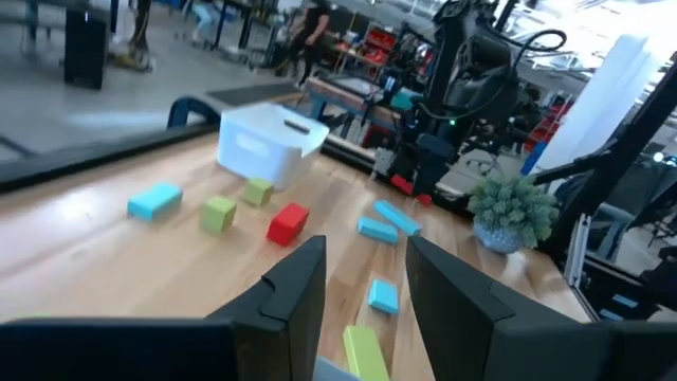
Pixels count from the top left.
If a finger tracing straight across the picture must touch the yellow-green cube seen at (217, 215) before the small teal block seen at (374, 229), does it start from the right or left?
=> left
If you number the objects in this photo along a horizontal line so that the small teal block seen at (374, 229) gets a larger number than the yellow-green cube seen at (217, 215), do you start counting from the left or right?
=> left
